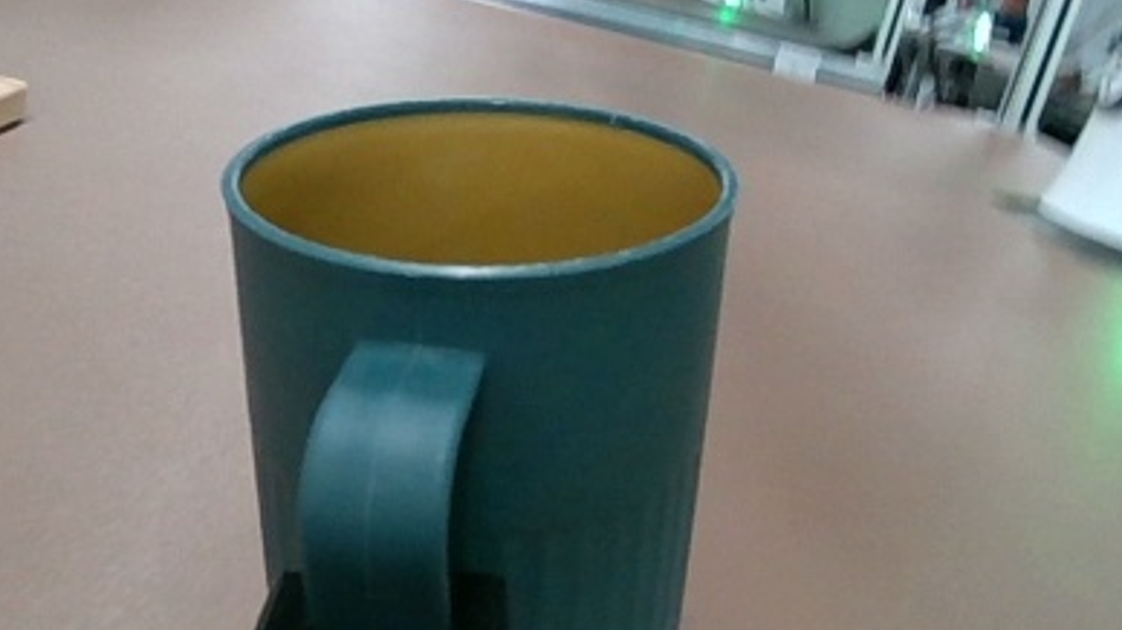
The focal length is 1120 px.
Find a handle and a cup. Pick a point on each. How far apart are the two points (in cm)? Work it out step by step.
Handle: at (397, 406), depth ≈ 13.2 cm
Cup: at (481, 281), depth ≈ 14.0 cm
Gap across the image ≈ 1.7 cm
Depth gap = 14.0 - 13.2 = 0.8 cm
Straight-line distance = √(gap across the image² + depth gap²) = √(1.7² + 0.8²) = 1.9 cm
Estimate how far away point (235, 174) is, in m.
0.173
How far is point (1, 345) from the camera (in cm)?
30.9
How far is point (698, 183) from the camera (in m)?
0.185
